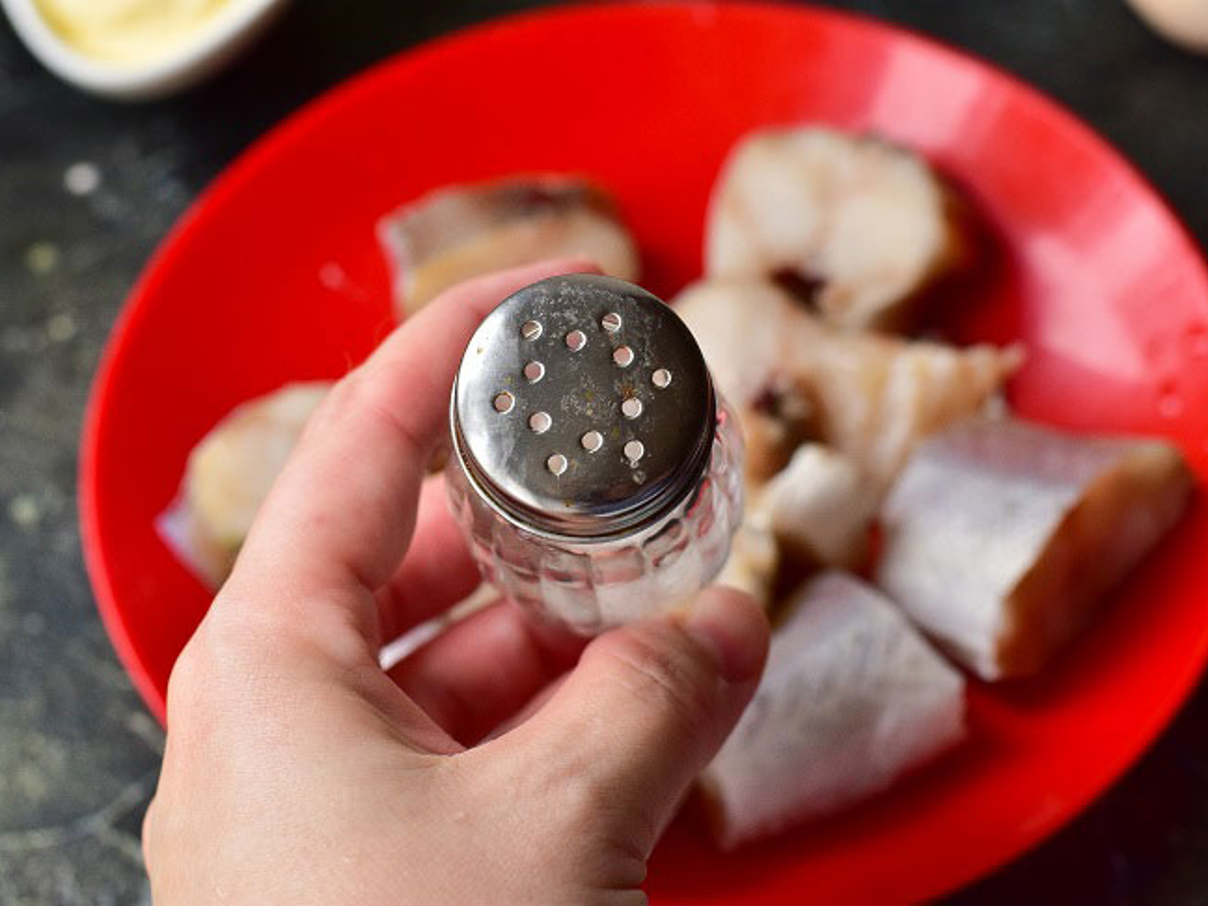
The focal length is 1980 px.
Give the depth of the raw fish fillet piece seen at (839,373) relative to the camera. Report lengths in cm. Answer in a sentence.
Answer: The range from the camera to the raw fish fillet piece seen at (839,373) is 42.2 cm.
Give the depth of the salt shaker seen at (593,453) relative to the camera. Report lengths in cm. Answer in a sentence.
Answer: The range from the camera to the salt shaker seen at (593,453) is 28.5 cm.
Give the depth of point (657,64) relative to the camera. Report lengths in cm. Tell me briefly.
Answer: The range from the camera to point (657,64) is 46.5 cm.
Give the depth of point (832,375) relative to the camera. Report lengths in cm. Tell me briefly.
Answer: The range from the camera to point (832,375) is 42.3 cm.
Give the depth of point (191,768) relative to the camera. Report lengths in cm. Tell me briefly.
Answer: The range from the camera to point (191,768) is 28.7 cm.
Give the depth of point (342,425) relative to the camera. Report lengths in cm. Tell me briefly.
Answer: The range from the camera to point (342,425) is 31.8 cm.
